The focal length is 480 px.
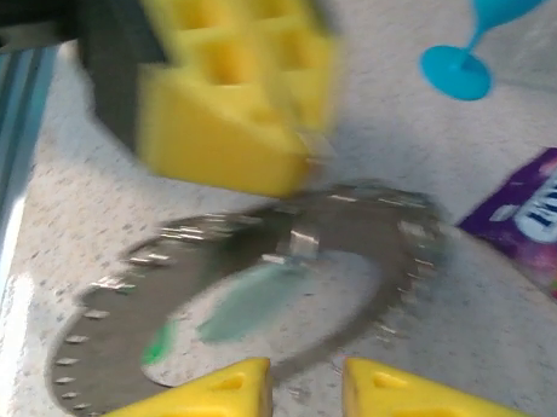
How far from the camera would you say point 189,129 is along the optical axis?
10.1 cm

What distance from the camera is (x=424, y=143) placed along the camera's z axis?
400mm

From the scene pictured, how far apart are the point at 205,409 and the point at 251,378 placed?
11 millimetres

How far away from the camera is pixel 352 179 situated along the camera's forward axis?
37.0 cm

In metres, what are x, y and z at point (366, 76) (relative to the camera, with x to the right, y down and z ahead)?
(0.081, -0.122, 0.434)

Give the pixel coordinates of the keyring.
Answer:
(378, 215)

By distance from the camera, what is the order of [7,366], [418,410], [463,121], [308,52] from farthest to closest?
[463,121] > [7,366] > [308,52] > [418,410]

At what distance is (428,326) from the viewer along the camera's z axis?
1.027 ft

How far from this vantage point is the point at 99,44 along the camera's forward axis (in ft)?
0.35

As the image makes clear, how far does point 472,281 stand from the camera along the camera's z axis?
0.34 metres

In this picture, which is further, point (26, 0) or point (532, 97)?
point (532, 97)

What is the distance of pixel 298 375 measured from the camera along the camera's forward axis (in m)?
0.28

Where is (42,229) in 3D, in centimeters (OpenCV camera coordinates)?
(-15.3, 1.3, 31.5)

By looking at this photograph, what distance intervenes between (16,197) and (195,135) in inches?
10.91

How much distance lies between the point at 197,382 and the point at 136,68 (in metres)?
0.06

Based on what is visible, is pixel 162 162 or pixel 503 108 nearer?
pixel 162 162

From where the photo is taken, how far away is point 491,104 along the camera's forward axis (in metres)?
0.44

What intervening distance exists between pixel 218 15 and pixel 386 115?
328 millimetres
